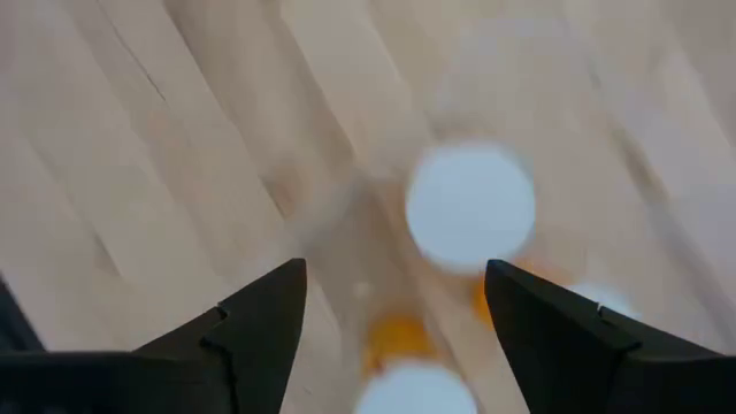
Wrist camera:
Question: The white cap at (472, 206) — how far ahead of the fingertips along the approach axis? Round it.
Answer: 0.03 m.

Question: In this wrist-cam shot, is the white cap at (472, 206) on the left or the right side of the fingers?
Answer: Right.

